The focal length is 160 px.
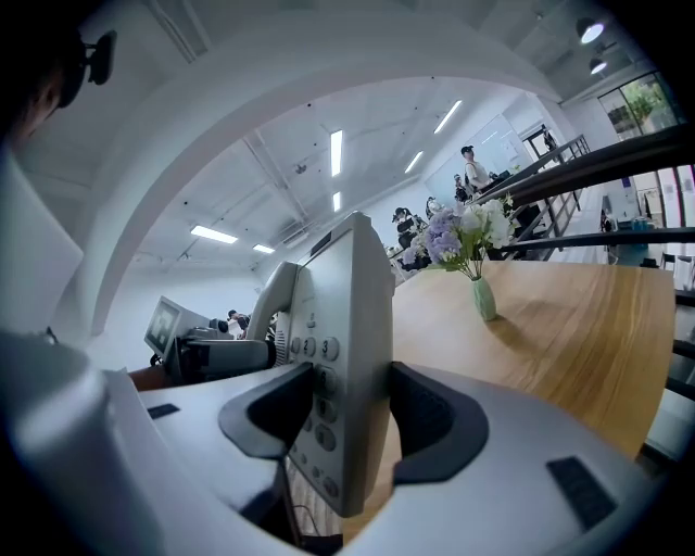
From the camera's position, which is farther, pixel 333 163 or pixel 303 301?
pixel 333 163

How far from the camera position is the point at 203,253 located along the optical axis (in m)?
3.344

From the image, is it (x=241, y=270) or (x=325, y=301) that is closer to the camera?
(x=325, y=301)

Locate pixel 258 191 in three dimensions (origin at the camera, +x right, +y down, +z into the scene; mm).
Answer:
(-1943, -1915, 2996)

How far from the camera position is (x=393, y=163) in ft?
15.039

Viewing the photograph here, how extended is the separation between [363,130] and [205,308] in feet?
17.445

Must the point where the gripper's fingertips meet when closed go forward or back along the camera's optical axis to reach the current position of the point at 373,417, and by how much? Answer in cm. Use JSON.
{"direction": "back", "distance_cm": 2.0}

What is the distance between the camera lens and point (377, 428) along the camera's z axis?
0.087 metres

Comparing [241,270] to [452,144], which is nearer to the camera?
[452,144]

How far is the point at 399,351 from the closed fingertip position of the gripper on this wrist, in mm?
460

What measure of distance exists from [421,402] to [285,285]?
0.136m

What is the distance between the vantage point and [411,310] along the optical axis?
0.706 metres

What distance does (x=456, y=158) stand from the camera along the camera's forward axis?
11.961 feet

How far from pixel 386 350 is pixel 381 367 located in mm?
11

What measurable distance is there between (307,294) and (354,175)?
5.257 m

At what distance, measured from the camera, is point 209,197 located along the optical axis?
216.7 cm

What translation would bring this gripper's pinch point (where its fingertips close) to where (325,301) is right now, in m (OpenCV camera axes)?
(-0.010, -0.039, 0.005)

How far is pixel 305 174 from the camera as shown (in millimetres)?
3369

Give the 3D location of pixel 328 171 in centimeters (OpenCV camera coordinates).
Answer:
(-54.4, -279.5, 369.1)

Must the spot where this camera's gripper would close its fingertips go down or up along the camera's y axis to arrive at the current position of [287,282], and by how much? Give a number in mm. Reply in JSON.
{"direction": "up", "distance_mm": 51}

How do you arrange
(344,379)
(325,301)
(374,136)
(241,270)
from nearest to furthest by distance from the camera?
1. (344,379)
2. (325,301)
3. (374,136)
4. (241,270)

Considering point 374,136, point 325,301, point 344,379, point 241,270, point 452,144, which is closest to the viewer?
point 344,379

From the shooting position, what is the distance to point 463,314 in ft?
1.501

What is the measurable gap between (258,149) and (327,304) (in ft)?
10.295

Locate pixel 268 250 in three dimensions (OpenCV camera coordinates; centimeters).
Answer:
(-257.1, -97.9, 484.8)

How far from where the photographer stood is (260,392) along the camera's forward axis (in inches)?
2.40

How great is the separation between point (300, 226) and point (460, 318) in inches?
227.57
